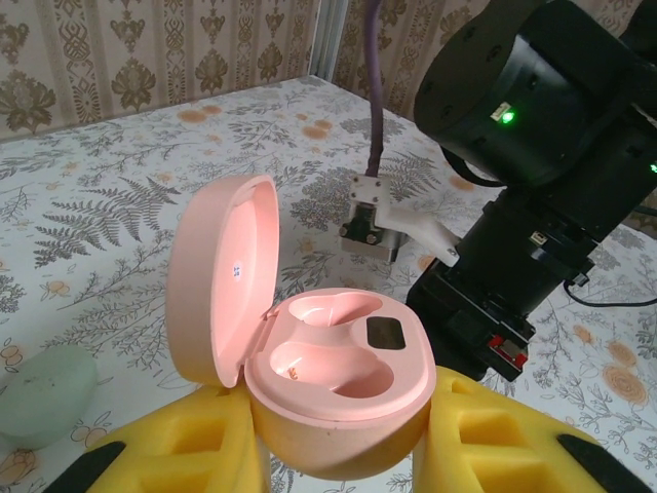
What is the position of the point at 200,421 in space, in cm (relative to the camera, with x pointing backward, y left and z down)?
(-7.0, 2.3, 3.1)

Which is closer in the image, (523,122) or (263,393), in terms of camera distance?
(263,393)

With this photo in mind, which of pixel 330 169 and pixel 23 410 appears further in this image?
pixel 330 169

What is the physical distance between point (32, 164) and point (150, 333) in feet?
0.870

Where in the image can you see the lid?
[221,277]

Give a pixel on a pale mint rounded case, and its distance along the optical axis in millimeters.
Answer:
(41, 395), 229 millimeters

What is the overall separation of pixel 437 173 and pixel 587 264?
415 mm

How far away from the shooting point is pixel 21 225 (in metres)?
0.356

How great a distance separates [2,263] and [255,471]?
362 millimetres

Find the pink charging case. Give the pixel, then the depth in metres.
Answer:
(344, 362), 0.086 metres

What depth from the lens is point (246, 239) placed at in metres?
0.105

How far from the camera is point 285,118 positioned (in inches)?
25.26

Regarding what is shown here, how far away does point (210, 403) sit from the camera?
74 mm

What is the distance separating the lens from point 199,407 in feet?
0.238

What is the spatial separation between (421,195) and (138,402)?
416 mm

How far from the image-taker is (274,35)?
0.736 meters

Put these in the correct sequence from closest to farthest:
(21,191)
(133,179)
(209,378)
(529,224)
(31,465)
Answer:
1. (209,378)
2. (529,224)
3. (31,465)
4. (21,191)
5. (133,179)

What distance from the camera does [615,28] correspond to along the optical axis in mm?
569

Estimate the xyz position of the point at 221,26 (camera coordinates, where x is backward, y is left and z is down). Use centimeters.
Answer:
(-63.4, 17.7, -35.3)

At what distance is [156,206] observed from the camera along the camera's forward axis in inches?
16.29
